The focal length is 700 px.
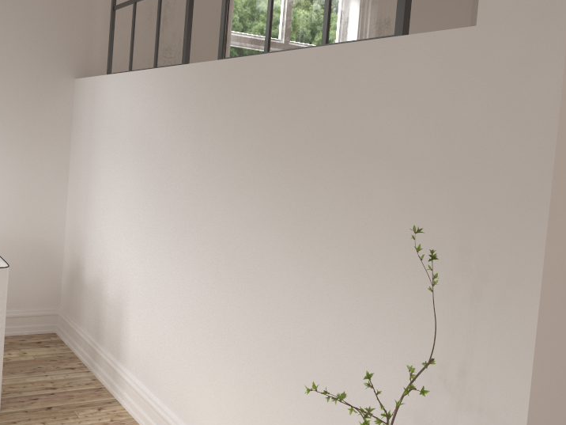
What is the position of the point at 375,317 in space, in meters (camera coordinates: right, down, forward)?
(0.23, 0.26, 1.77)

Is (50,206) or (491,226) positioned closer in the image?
(491,226)

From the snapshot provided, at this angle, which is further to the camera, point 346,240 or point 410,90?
point 346,240

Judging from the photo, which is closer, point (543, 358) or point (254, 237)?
point (543, 358)

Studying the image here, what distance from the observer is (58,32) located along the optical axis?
13.2ft

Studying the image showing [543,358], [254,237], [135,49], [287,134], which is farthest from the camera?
[135,49]

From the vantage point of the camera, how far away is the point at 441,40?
1.59 meters

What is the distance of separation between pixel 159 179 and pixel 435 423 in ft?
5.72

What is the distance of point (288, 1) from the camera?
2.36 meters

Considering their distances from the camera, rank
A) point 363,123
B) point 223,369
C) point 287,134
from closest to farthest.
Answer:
1. point 363,123
2. point 287,134
3. point 223,369

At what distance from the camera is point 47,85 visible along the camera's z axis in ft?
13.2

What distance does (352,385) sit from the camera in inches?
72.5

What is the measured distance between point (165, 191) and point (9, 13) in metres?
1.76

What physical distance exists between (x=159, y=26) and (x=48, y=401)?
1.82 meters

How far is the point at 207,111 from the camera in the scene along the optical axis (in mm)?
2595

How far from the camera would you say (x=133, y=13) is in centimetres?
362

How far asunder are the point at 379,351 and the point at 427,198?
409 millimetres

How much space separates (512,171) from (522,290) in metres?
0.24

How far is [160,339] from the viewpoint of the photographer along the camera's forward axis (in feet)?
9.58

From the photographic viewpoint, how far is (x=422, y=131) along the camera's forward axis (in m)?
1.64

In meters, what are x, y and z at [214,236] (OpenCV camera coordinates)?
(-0.25, 0.09, 2.52)

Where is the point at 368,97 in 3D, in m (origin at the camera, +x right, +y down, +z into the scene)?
(0.22, -0.30, 1.80)

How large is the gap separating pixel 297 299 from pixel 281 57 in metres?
0.74
